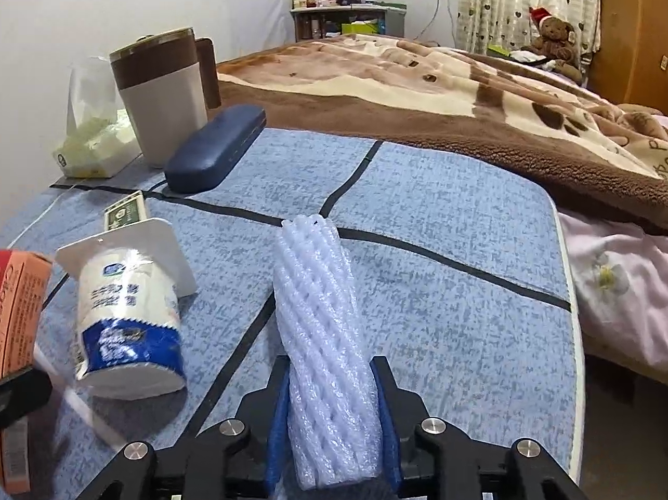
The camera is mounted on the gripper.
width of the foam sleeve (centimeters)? 2.7
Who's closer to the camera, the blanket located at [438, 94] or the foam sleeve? foam sleeve
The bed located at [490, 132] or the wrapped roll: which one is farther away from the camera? bed
